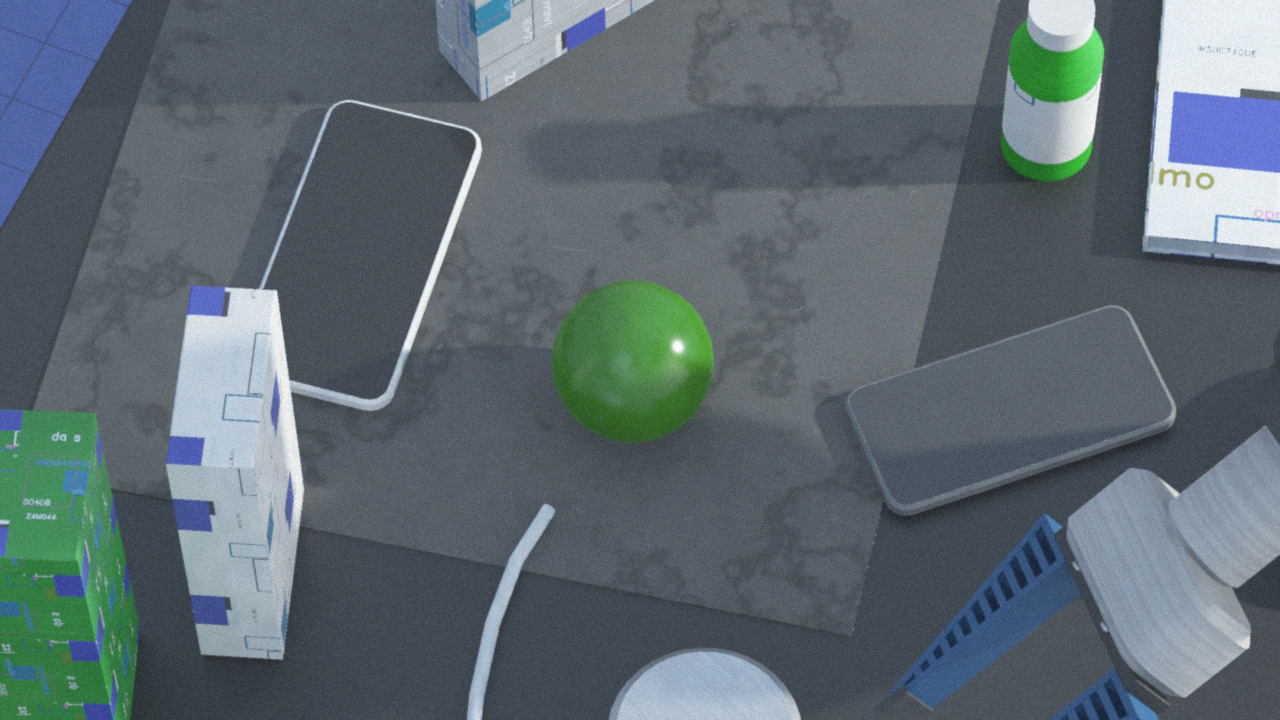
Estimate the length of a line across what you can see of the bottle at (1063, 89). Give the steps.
True size ≈ 4.3 cm
Edge pixels: (1006, 83), (1098, 94)
Size in pixels = √((1098 − 1006)² + (94 − 83)²) = 93 px
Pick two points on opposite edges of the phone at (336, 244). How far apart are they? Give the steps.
True size ≈ 7.7 cm
Edge pixels: (284, 225), (434, 280)
Size in pixels = √((434 − 284)² + (280 − 225)²) = 160 px
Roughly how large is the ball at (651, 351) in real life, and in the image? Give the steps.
True size ≈ 7.2 cm
Edge pixels: (560, 397), (704, 325)
Size in pixels = √((704 − 560)² + (397 − 325)²) = 161 px
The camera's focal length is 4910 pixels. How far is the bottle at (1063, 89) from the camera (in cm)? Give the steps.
Depth = focal length × true size ÷ size in pixels = 4910 × 4.3 ÷ 93 = 227.0 cm
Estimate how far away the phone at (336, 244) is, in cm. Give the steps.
Depth = focal length × true size ÷ size in pixels = 4910 × 7.7 ÷ 160 = 236.3 cm
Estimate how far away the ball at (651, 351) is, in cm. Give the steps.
Depth = focal length × true size ÷ size in pixels = 4910 × 7.2 ÷ 161 = 219.6 cm
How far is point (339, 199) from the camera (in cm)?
230.2
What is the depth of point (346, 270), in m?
2.282
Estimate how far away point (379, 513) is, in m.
2.226
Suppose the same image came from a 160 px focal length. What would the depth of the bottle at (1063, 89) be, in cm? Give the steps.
Depth = focal length × true size ÷ size in pixels = 160 × 4.3 ÷ 93 = 7.4 cm
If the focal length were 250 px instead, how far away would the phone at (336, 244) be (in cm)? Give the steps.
Depth = focal length × true size ÷ size in pixels = 250 × 7.7 ÷ 160 = 12.0 cm
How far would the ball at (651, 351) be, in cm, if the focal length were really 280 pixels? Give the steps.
Depth = focal length × true size ÷ size in pixels = 280 × 7.2 ÷ 161 = 12.5 cm
